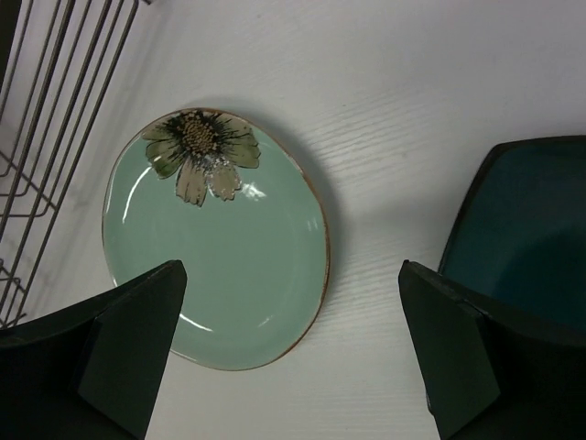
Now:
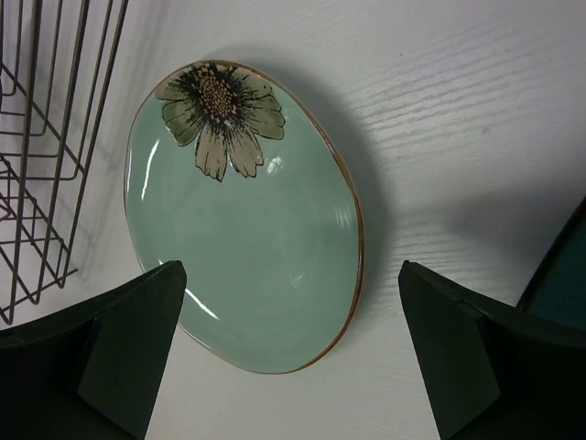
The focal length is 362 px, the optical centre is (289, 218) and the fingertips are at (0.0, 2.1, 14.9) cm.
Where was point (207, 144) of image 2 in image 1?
[188, 175]
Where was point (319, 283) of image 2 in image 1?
[293, 281]
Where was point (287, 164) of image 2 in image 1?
[261, 187]
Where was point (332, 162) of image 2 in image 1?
[302, 181]
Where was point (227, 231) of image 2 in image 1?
[205, 249]
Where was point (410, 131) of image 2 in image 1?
[354, 157]
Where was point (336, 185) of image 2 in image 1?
[305, 199]
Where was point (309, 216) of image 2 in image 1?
[282, 227]
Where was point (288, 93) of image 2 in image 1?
[265, 132]
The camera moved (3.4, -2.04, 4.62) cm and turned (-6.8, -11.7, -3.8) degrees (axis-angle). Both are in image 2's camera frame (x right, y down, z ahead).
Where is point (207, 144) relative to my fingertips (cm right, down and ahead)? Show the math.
Same point in image 1: (188, 175)
Lens distortion: small
Corrected for the turn = (188, 175) rotated by (6.8, 11.7, 3.8) degrees = (267, 129)
Disparity in x = 267 - 207 = 60 px
Pixels from centre = 267 - 289 = -22 px
Depth = (focal length × move right - pixels from centre × move ahead) / disparity = (362 × 3.4 - (-22) × 4.62) / 60 = (1230.8 - (-101.64)) / 60 = 1332.44 / 60 = 22.2 cm
Right of the camera = (x - centre x) × depth / focal length = (207 - 289) × 22.2 / 362 = -5.0 cm
Down from the camera = (y - centre y) × depth / focal length = (144 - 218) × 22.2 / 362 = -4.5 cm
Offset = (right, down, depth) - fingertips = (-5.0, -4.5, 22.2) - (0.0, 2.1, 14.9) = (-5.0, -6.6, 7.3) cm
Between the fingers? no
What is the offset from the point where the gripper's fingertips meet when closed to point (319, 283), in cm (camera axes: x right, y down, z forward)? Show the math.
Same point in image 1: (293, 281)
Lens distortion: small
Corrected for the turn = (293, 281) rotated by (6.8, 11.7, 3.8) degrees = (365, 241)
Disparity in x = 365 - 319 = 46 px
Pixels from centre = 365 - 289 = 76 px
Depth = (focal length × move right - pixels from centre × move ahead) / disparity = (362 × 3.4 - 76 × 4.62) / 46 = (1230.8 - 351.12) / 46 = 879.68 / 46 = 19.1 cm
Right of the camera = (x - centre x) × depth / focal length = (319 - 289) × 19.1 / 362 = 1.6 cm
Down from the camera = (y - centre y) × depth / focal length = (283 - 218) × 19.1 / 362 = 3.4 cm
Offset = (right, down, depth) - fingertips = (1.6, 3.4, 19.1) - (0.0, 2.1, 14.9) = (1.6, 1.3, 4.2) cm
Between the fingers? no
